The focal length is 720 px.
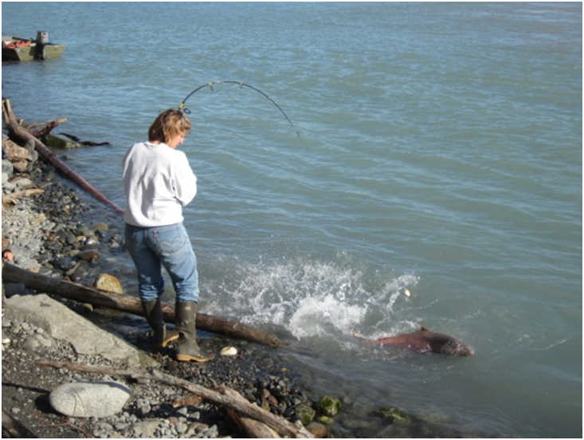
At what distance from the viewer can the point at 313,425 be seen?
5.59 metres

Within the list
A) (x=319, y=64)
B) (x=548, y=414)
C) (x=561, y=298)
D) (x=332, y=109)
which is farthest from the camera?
(x=319, y=64)

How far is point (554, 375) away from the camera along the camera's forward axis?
721 centimetres

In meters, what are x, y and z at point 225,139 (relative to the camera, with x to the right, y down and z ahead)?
(-1.46, -1.76, 15.59)

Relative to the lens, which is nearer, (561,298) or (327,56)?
(561,298)

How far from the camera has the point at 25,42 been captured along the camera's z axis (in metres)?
25.8

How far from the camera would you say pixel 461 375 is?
697 cm

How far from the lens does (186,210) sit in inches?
455

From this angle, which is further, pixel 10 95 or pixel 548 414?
pixel 10 95

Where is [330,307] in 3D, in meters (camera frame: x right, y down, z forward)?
(0.43, 0.98, 8.05)

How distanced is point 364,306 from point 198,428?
143 inches

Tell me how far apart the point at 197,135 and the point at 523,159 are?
6.88 metres

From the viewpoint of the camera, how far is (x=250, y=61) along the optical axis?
24156 millimetres

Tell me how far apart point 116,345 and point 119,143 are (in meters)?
10.0

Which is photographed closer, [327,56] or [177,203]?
[177,203]

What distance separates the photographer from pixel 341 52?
25000 millimetres

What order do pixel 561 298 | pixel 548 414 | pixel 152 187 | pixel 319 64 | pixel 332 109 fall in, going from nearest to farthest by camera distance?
pixel 152 187 → pixel 548 414 → pixel 561 298 → pixel 332 109 → pixel 319 64

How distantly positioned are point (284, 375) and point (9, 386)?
93.0 inches

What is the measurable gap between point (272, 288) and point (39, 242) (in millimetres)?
3066

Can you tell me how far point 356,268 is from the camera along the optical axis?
371 inches

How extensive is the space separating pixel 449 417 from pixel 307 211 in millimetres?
5772

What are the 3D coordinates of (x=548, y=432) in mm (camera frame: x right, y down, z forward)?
(2238, 1852, 6246)

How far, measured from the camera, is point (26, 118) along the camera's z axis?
17.1 m
